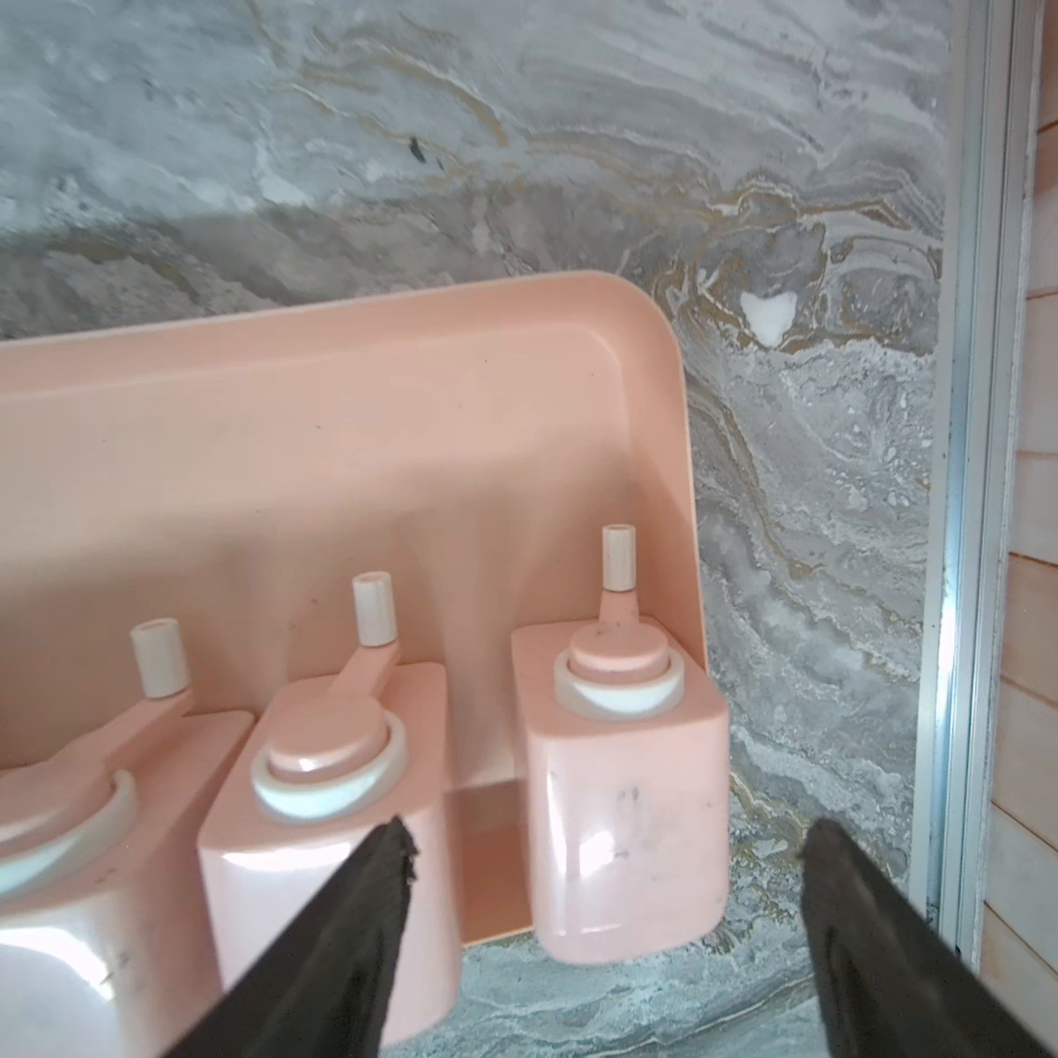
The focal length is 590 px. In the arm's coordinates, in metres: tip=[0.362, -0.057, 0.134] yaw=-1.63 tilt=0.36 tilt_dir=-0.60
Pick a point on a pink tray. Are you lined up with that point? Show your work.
Pink tray: at (53, 490)
Spot straight below the gripper: (569, 691)
Gap right in the picture ≈ -0.150 m
Gap up in the picture ≈ 0.044 m
Picture right, in the arm's axes = (cos(yaw), sin(yaw)) = (cos(-1.63), sin(-1.63)) = (-0.059, -0.998)
Picture up, in the arm's axes = (-sin(yaw), cos(yaw)) = (0.998, -0.059)
Move = gap right × picture right + gap up × picture up = -0.150 × (-0.059, -0.998) + 0.044 × (0.998, -0.059) = (0.053, 0.147) m
Target = tip + move = (0.362, -0.057) + (0.053, 0.147) = (0.415, 0.090) m
Length of the move = √(0.053² + 0.147²) = 0.156 m
Lined up (within 0.02 m)? 0.156 ≥ 0.02, so no
